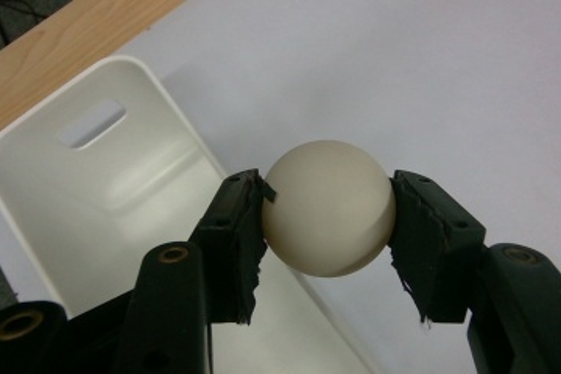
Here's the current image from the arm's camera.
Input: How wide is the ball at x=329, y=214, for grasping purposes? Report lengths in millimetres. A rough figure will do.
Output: 39mm.
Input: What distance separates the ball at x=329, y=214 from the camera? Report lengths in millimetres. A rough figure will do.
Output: 93mm.
